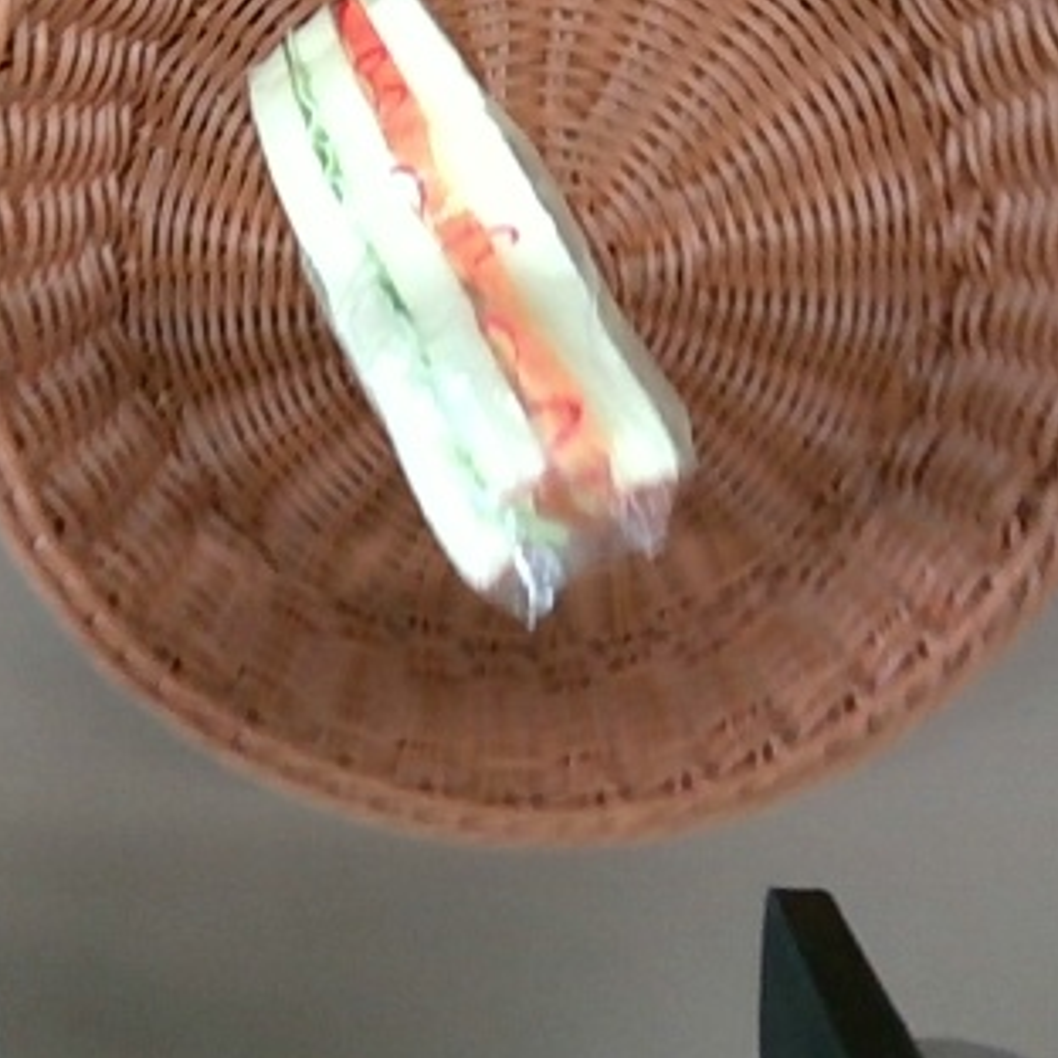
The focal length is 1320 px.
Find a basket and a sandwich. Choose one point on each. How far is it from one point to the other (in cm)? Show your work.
Basket: pixel (886, 167), depth ≈ 33.5 cm
Sandwich: pixel (459, 286), depth ≈ 26.3 cm
Offset in the image plane ≈ 11.5 cm
Depth offset = 33.5 − 26.3 = 7.2 cm
Total distance = √(offset in the image plane² + depth offset²) = √(11.5² + 7.2²) = 13.6 cm
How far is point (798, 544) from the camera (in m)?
0.366
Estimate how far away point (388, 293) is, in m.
0.269
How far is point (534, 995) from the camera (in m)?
0.430
